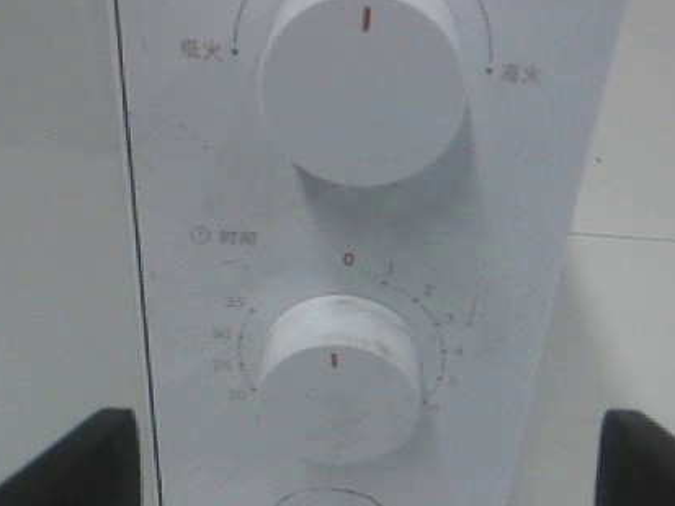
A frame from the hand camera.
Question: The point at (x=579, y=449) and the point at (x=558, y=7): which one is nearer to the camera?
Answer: The point at (x=558, y=7)

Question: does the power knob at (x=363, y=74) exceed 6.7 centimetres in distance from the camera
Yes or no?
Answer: Yes

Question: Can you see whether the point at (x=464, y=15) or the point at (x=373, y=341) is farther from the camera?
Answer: The point at (x=373, y=341)

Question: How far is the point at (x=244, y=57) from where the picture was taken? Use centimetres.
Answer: Around 16 centimetres

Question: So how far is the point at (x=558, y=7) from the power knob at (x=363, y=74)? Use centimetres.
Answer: Around 4 centimetres

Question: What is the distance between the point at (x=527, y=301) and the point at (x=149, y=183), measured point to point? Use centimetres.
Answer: Around 9 centimetres

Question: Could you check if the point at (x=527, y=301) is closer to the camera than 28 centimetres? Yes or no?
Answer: Yes

